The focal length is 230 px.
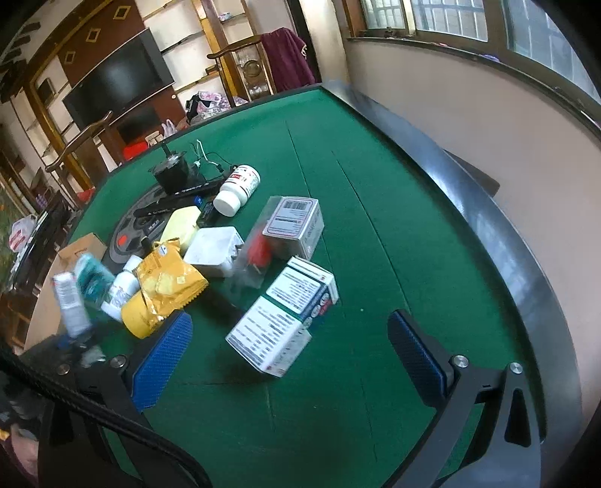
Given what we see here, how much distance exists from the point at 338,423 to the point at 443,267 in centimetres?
14.1

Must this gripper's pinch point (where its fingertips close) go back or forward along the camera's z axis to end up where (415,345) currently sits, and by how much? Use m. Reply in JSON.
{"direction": "back", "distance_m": 0.051}

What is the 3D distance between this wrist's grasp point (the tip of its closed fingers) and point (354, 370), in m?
0.06

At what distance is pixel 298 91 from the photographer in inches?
21.15

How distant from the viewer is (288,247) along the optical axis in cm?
18.3

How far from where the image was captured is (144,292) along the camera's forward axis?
0.17 meters

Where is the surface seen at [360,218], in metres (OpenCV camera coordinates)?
(0.068, -0.027, 0.213)

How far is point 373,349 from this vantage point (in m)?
0.14

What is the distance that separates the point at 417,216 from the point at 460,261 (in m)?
0.06

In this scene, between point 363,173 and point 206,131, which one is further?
point 206,131

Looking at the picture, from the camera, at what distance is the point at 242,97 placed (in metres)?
1.72

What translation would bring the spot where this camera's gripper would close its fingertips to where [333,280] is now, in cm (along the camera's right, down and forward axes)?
(2.8, -1.4, 1.8)

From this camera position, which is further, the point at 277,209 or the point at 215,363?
the point at 277,209

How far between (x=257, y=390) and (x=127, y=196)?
1.635 feet

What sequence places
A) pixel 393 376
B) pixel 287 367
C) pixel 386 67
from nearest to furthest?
pixel 393 376 < pixel 287 367 < pixel 386 67

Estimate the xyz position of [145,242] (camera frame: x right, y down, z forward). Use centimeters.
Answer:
(-18.8, -0.6, 26.1)

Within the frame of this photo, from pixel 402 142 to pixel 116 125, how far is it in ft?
8.43

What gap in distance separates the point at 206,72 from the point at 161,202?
78.60 inches

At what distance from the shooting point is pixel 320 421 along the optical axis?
118mm

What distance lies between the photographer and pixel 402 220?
0.649 ft

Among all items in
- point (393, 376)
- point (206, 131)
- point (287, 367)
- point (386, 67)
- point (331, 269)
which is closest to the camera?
point (393, 376)

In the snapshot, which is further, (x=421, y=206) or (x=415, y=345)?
(x=421, y=206)

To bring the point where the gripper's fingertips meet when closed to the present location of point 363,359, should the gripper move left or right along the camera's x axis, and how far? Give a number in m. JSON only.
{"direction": "right", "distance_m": 0.049}

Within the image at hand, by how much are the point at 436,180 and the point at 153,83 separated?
2.27 metres

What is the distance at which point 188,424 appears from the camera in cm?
13.1

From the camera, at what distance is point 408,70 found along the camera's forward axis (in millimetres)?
880

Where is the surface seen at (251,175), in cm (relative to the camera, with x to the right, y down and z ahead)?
(-4.4, -8.4, 26.1)
